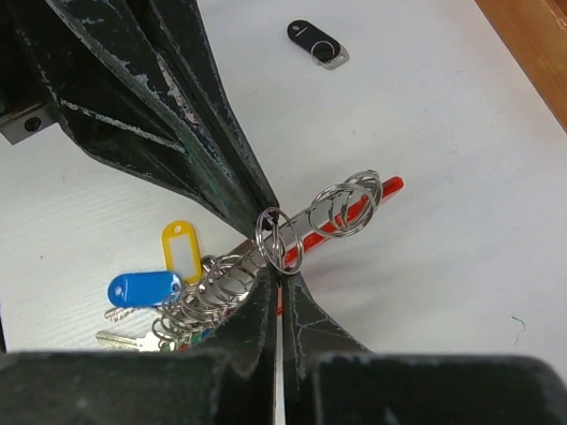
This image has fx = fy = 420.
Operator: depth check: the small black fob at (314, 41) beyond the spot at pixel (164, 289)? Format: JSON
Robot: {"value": true}
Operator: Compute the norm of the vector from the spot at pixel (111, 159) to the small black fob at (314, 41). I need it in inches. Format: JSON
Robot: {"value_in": 8.9}
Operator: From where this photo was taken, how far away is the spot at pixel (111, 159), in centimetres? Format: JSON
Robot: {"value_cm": 15.7}
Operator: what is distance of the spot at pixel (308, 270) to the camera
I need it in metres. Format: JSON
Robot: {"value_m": 0.271}
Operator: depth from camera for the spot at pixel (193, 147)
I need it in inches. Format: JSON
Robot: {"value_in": 4.9}
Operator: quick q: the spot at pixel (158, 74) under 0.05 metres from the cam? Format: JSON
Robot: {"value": false}
